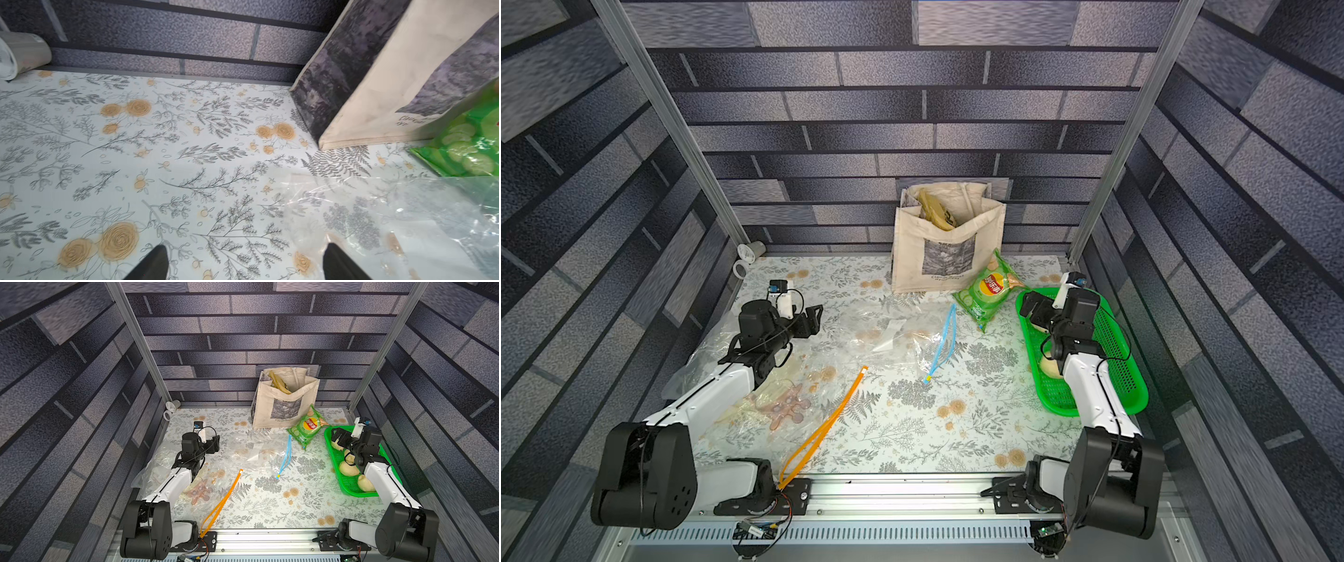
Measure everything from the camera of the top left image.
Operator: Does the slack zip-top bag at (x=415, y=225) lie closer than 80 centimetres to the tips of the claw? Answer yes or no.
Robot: yes
